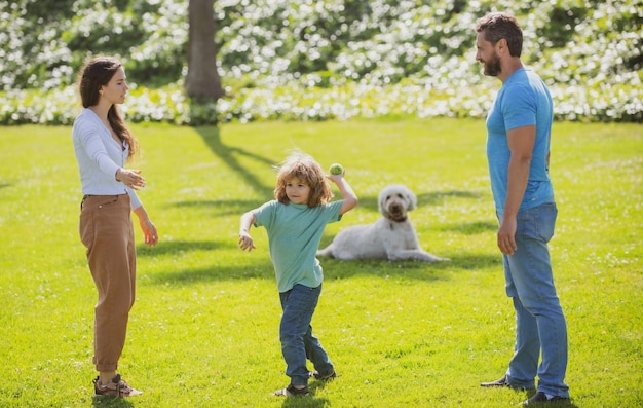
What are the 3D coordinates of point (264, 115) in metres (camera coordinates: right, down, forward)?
(-1.33, -2.06, 38.84)

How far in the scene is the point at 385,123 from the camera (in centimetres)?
3681

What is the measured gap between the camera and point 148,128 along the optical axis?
3784cm

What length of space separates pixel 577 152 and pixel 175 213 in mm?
8428

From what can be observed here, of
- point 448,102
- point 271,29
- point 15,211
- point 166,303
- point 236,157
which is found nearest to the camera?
point 166,303

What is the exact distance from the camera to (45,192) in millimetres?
26859

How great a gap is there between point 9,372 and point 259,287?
4663 millimetres

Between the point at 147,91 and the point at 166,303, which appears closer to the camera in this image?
the point at 166,303

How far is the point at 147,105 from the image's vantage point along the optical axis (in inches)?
1587

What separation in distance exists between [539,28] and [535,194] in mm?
32389

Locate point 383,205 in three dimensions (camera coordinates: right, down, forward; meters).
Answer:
(0.65, 0.01, 17.45)

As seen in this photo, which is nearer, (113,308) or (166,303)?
(113,308)

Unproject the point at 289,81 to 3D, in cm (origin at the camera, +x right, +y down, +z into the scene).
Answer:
(-85, -323, 4406)

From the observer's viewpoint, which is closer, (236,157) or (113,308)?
(113,308)

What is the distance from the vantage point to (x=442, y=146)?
31.7 metres

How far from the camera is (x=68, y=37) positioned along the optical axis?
51344mm

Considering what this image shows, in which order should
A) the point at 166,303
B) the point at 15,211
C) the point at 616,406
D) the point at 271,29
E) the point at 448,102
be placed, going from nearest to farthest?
the point at 616,406 → the point at 166,303 → the point at 15,211 → the point at 448,102 → the point at 271,29

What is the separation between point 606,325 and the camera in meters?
12.9

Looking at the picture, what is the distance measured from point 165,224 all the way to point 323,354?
11.5 metres

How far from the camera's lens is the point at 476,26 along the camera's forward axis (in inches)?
381

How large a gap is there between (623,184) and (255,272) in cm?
851

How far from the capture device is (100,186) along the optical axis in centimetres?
1041

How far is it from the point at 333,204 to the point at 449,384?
141 centimetres
